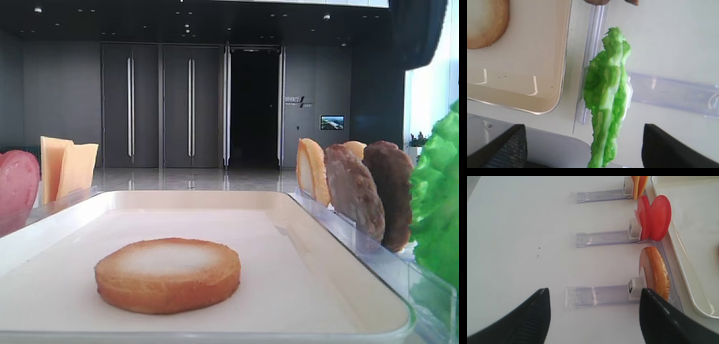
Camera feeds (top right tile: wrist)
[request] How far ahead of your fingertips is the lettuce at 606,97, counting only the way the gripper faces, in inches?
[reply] roughly 0.3 in
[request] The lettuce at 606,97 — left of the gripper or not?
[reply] no
